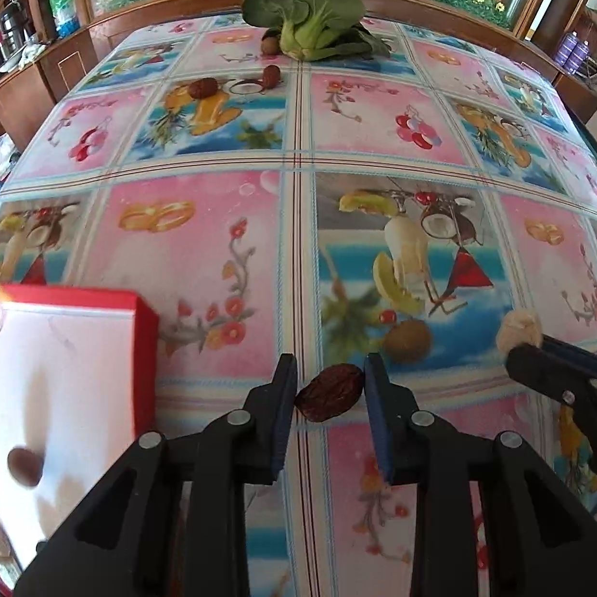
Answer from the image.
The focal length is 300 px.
Give an estimate of the overall length of the small brown fruit located at (335, 389). A rough figure will do. -> 0.03m
What's the distance to the small brown fruit located at (335, 389) from the camera position? A rough figure will do. -> 0.11m
What is the distance between the brown round fruit located at (407, 344) and the small brown fruit located at (335, 389), measured point to point? A rough figure will do. -> 0.05m
